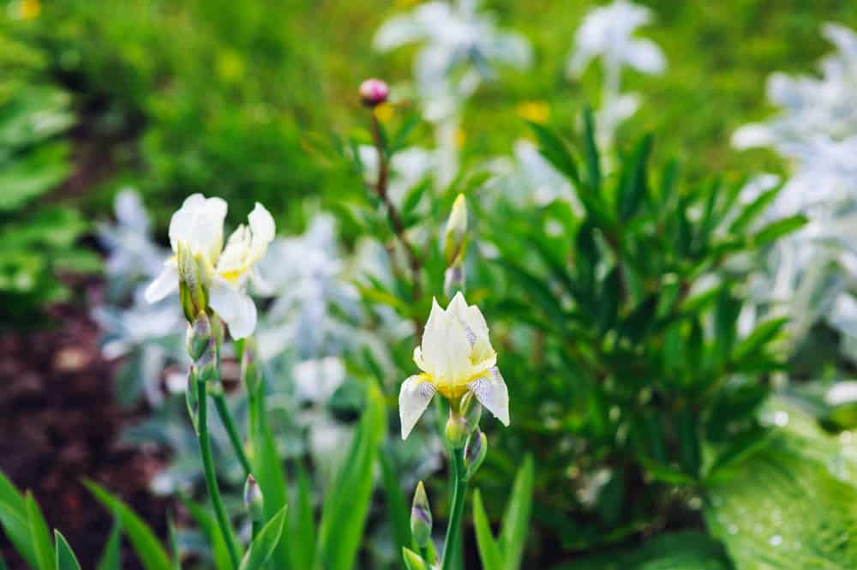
For the white iris flower at pixel (216, 259), the width is 9 centimeters.
The estimated distance from the brown stem at pixel (397, 221) to the tall slender stem at pixel (231, 431) is 26 centimeters.
Edge to edge, the iris bloom at pixel (453, 364) spans 6 centimeters.
Comparing how far the tall slender stem at pixel (231, 431) and the brown stem at pixel (397, 221) are from the camera, the nearer is the tall slender stem.
The maximum extent of the iris bloom at pixel (453, 364) is roughly 9 centimeters.
From the lens, the iris bloom at pixel (453, 364) is about 80 centimeters away.
